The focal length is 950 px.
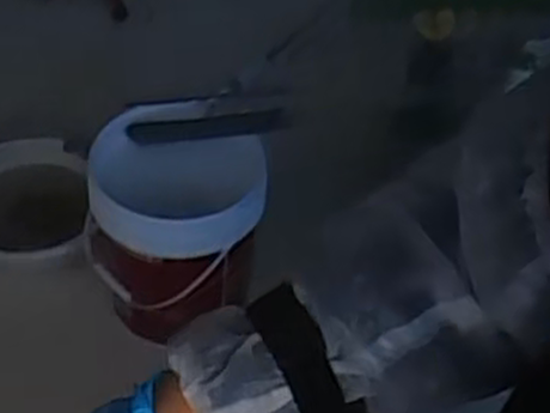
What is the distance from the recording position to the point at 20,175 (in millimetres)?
2123

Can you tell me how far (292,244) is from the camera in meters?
1.73

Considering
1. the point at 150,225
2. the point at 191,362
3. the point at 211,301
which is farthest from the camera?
the point at 211,301

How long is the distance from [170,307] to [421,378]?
52.67 inches

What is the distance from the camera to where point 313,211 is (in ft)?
5.62

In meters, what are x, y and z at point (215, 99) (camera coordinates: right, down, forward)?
(-0.112, -0.201, 1.795)

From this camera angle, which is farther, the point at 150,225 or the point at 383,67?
the point at 383,67

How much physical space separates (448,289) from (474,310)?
0.049ft

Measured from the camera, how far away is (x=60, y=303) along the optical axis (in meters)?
1.83

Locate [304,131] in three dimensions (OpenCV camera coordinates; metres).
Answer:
(0.053, -0.138, 1.750)

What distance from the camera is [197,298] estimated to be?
5.650ft

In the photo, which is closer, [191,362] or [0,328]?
[191,362]

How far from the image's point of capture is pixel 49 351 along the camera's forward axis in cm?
179.3

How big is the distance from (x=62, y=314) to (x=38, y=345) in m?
0.08

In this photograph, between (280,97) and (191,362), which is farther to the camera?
(280,97)

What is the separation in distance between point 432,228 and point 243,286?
1.29 metres

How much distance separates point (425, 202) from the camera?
45.1 centimetres

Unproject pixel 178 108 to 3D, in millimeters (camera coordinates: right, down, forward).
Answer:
(-183, -186, 1798)

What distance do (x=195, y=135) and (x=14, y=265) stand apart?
17.40 inches

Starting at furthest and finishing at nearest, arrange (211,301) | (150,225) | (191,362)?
(211,301), (150,225), (191,362)

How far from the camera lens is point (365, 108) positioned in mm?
1814

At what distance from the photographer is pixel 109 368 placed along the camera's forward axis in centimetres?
181.7

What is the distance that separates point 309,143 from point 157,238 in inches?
13.15
